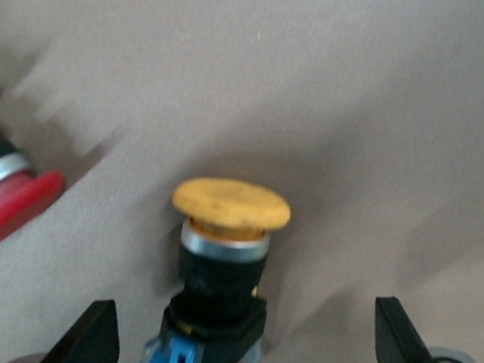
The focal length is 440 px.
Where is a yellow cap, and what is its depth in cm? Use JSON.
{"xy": [231, 208], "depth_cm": 12.9}
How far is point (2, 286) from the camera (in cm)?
16.8
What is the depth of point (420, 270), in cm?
16.9
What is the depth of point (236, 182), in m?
0.15
